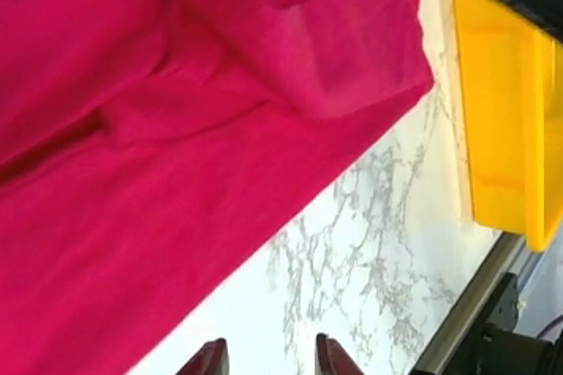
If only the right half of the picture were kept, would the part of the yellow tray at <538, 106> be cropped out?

no

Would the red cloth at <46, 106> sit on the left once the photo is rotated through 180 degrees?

no

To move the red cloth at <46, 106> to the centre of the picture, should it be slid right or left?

right

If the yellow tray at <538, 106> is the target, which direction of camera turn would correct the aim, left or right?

right

